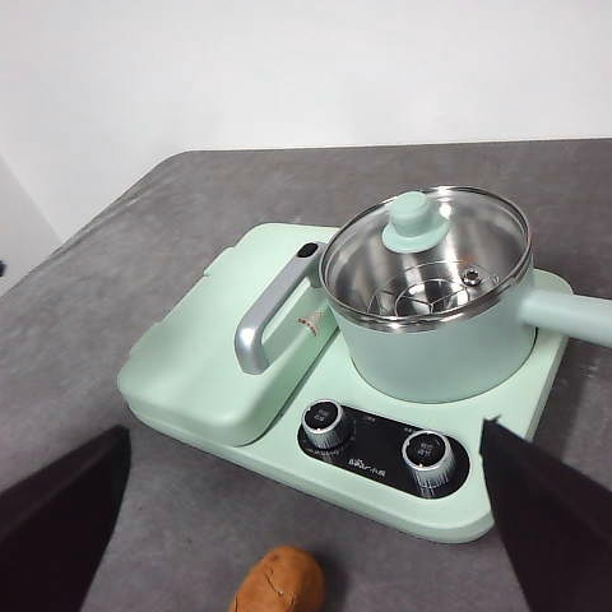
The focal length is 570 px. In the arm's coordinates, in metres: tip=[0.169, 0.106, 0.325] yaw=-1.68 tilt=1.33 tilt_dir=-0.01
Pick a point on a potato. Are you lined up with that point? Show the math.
Potato: pixel (278, 583)
Where the gripper would land if it went straight down: below the image
Error right in the image ≈ -0.110 m
Error up in the image ≈ 0.118 m
Image right, in the arm's axes = (cos(yaw), sin(yaw)) = (cos(-1.68), sin(-1.68)) = (-0.109, -0.994)
Image up, in the arm's axes = (-sin(yaw), cos(yaw)) = (0.994, -0.109)
Move = error right * image right + error up * image up = -0.110 * (-0.109, -0.994) + 0.118 * (0.994, -0.109) = (0.129, 0.096) m
Goal = tip + move = (0.169, 0.106) + (0.129, 0.096) = (0.298, 0.202) m
Length of the move = sqrt(0.129^2 + 0.096^2) = 0.161 m
Lined up (within 0.02 m)? 0.161 >= 0.02, so no
